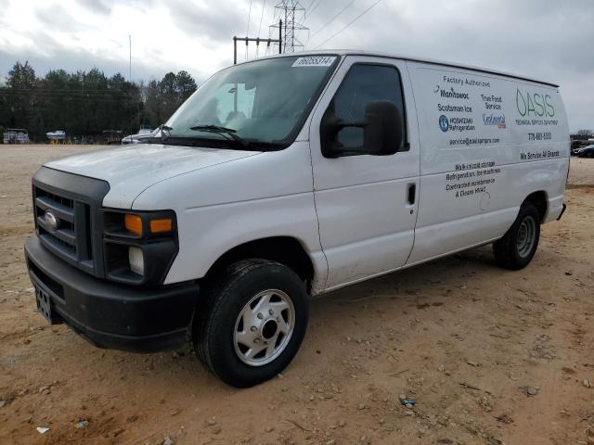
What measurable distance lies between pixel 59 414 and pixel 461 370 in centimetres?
265

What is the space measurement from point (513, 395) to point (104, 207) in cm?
279

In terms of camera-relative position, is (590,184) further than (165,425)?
Yes

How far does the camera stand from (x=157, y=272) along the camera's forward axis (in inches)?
101

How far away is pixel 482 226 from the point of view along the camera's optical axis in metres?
4.89

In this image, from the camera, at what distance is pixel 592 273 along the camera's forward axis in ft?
19.1

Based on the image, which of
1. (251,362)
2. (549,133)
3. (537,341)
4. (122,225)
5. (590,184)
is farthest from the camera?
(590,184)

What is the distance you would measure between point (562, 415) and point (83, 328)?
2909 millimetres

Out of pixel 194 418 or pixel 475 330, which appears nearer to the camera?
pixel 194 418

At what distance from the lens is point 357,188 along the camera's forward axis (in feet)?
11.6

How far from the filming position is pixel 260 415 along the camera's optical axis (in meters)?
2.89

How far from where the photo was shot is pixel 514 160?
5.14m

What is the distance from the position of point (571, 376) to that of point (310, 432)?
1.98 m

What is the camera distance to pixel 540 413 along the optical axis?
299cm

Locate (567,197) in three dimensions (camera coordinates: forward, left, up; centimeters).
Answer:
(1217, -678, 62)

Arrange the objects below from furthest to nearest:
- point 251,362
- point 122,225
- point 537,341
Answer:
point 537,341 > point 251,362 > point 122,225

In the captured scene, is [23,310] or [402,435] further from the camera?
[23,310]

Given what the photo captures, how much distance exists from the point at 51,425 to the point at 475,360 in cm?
287

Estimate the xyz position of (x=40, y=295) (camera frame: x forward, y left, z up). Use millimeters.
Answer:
(3182, 1681, -477)

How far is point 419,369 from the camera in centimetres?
346

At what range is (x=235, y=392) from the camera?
10.2ft

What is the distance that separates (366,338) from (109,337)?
2.05 meters

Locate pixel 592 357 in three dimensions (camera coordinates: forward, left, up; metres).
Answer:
(3.72, -2.27, -1.03)
